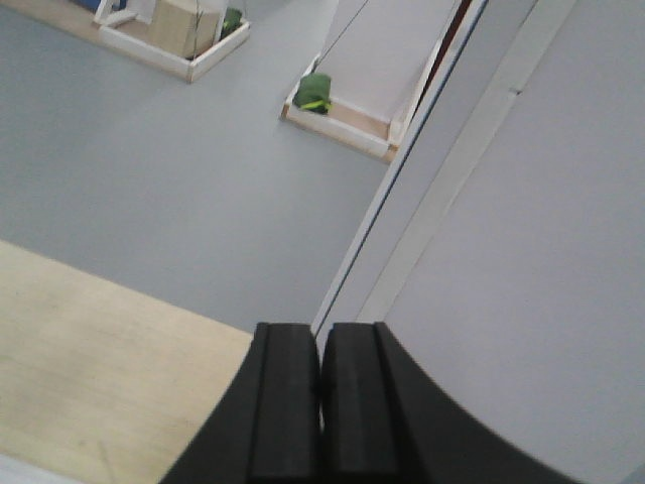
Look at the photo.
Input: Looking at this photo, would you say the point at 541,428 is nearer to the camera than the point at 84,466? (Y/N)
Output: Y.
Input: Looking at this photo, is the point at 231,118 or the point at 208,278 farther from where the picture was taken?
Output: The point at 231,118, it's more distant.
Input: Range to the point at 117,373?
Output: Roughly 1.25 meters.
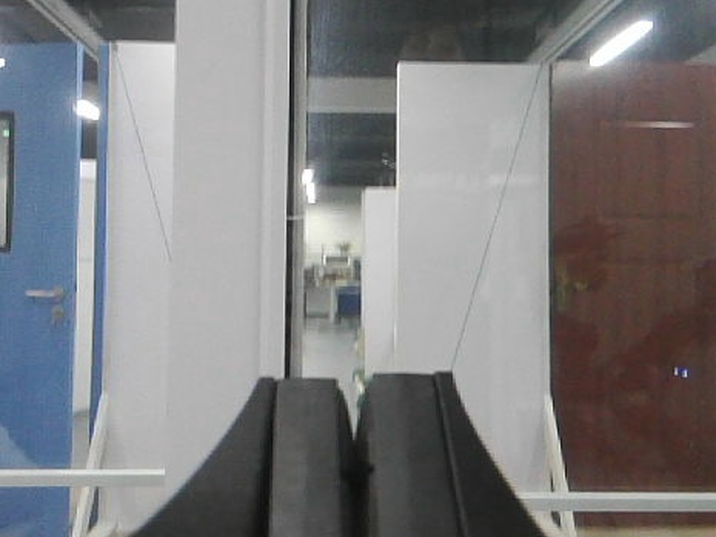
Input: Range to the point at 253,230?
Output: Roughly 0.47 meters.
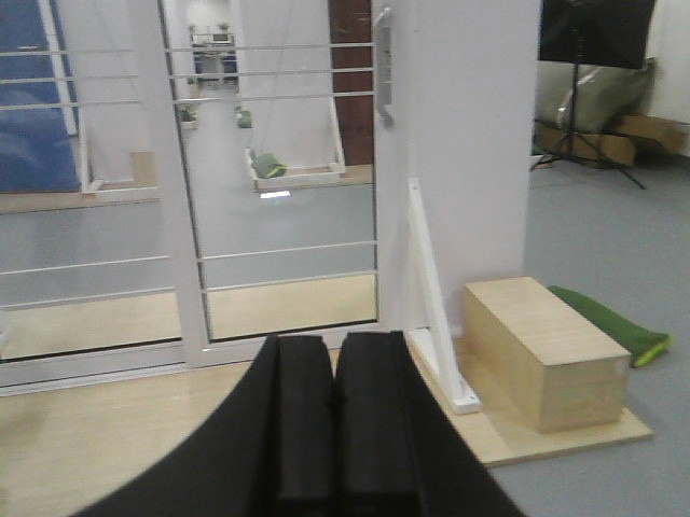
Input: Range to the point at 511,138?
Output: Roughly 1.64 meters.
